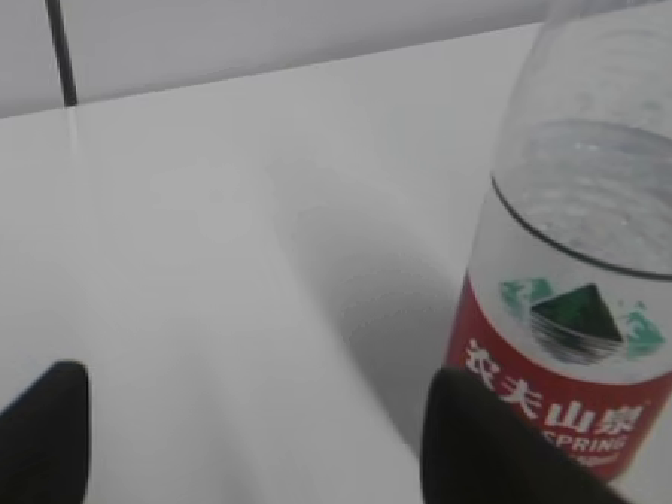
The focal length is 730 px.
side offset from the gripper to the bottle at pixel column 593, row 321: 7.8 centimetres to the right
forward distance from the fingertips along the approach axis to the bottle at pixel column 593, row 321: 5.2 centimetres
